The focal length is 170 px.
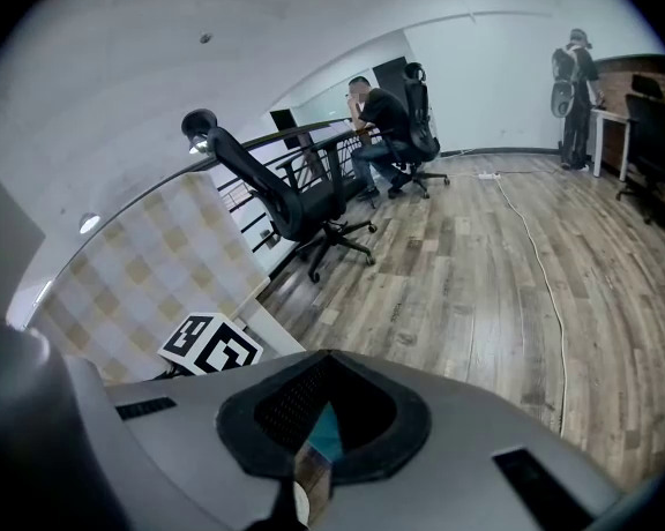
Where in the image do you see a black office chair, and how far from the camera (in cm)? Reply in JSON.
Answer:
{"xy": [305, 209], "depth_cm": 81.8}

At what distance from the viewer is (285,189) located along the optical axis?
0.727 metres

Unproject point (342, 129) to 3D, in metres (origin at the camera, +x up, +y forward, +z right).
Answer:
(1.580, 1.738, 0.121)

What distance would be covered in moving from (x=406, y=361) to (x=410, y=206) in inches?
53.53

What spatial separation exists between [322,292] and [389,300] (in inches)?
15.96

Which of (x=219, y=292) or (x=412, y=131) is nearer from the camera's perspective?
(x=219, y=292)

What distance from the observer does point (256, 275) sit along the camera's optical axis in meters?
0.329

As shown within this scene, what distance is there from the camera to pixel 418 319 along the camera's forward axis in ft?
2.278

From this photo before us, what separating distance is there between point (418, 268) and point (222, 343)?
0.962 meters

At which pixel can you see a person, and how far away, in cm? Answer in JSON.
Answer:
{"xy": [376, 117], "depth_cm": 127.1}

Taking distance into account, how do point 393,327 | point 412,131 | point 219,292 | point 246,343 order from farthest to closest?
point 412,131
point 393,327
point 219,292
point 246,343

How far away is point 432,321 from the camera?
26.02 inches

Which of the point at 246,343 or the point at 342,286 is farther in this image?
the point at 342,286

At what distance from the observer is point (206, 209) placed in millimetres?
244

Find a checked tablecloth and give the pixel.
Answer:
(133, 277)

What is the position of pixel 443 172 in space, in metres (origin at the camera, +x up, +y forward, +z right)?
(1.194, 1.881, 1.433)

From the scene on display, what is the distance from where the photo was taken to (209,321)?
15.5cm

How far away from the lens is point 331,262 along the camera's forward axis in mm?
1257

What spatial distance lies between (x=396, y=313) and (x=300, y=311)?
536mm

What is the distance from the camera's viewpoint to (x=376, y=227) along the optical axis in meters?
1.366

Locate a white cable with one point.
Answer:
[537,255]
